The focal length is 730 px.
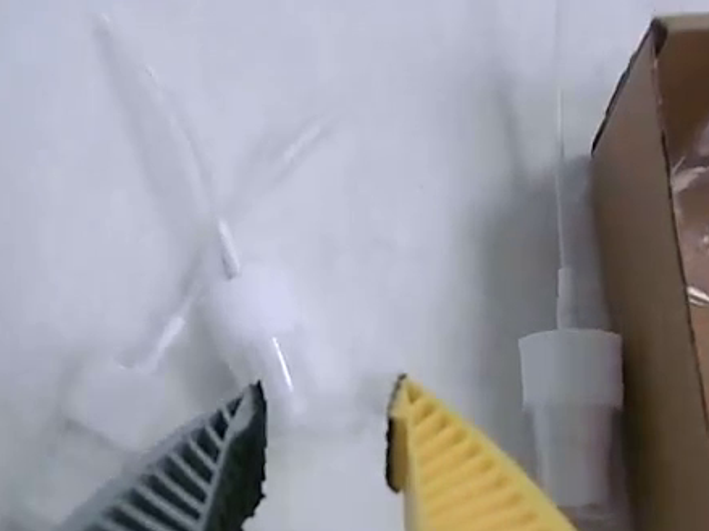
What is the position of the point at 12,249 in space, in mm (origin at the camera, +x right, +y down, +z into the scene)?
(-98, -5, 205)

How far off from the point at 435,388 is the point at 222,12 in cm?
13.9

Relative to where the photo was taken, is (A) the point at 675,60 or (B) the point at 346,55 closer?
(A) the point at 675,60

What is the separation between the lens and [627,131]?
173 millimetres

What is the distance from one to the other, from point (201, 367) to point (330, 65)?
10.1cm

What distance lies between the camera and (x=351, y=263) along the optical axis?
0.20 m

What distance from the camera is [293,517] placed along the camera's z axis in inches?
6.79

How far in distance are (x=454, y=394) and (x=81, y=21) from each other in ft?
0.55

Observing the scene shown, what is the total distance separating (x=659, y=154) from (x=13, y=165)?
176 mm

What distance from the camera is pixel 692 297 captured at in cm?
19.0

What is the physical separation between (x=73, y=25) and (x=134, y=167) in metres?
0.06

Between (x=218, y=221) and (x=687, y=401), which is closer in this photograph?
(x=687, y=401)

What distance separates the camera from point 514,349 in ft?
0.62

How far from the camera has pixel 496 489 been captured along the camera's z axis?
4.16 inches

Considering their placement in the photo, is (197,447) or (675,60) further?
(675,60)

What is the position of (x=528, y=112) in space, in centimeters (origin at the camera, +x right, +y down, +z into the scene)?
(5.1, -4.4, 21.7)

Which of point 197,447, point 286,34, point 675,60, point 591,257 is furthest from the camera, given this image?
point 286,34

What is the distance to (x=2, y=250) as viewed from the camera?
0.674 feet

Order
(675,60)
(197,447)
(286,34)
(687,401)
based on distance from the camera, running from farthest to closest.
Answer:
(286,34) → (675,60) → (687,401) → (197,447)

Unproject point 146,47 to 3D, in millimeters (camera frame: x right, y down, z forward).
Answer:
(-66, -69, 232)

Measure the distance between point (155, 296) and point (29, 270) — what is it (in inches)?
1.49

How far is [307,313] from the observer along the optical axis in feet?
0.64

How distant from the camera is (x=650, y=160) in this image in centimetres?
15.9
